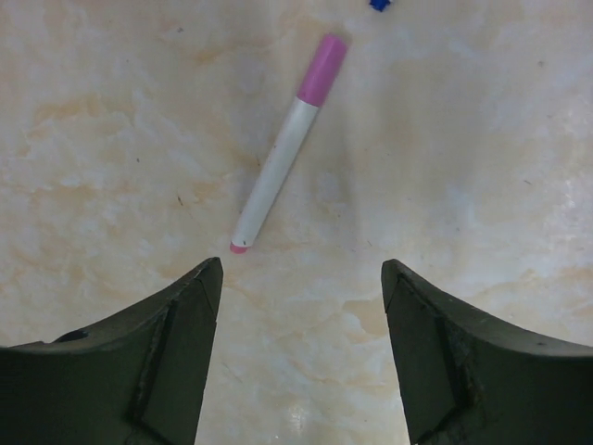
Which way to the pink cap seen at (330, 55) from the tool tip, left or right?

Right, no doubt.

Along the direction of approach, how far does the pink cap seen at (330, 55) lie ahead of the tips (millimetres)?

Roughly 83 mm ahead of the tips.

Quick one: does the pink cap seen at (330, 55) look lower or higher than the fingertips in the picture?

The pink cap seen at (330, 55) is higher in the picture.

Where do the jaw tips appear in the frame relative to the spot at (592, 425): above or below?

In the frame, the jaw tips are above the spot at (592, 425).

